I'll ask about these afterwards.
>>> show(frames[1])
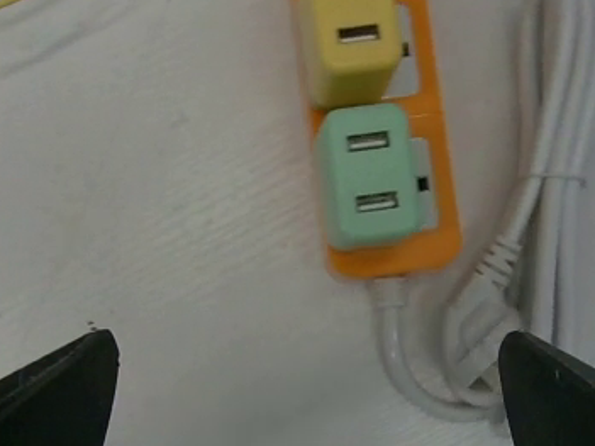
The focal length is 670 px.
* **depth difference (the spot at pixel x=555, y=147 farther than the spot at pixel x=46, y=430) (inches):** 5.1
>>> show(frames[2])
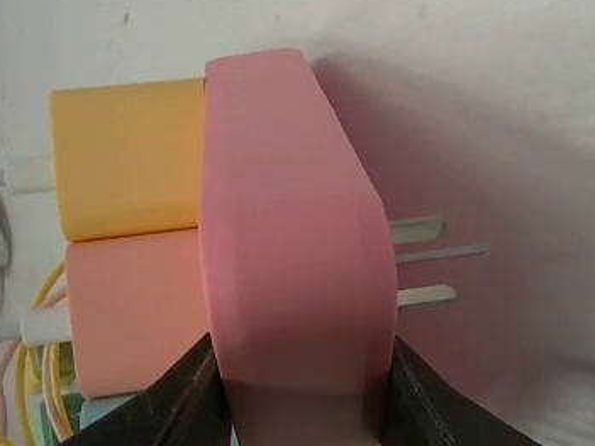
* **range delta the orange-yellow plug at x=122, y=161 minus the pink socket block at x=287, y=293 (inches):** 2.9
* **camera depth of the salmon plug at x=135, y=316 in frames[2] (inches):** 6.8
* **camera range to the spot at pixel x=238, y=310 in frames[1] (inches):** 10.4
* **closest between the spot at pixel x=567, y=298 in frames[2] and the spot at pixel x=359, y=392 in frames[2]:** spot at pixel x=359, y=392 in frames[2]
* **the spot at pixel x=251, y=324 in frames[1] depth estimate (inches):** 10.4
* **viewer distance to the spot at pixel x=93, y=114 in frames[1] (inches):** 10.7
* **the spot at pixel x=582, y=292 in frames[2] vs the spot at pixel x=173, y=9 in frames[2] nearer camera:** spot at pixel x=582, y=292 in frames[2]
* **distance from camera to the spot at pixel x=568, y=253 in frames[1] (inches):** 9.3
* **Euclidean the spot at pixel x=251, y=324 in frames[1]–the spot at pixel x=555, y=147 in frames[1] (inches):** 5.2
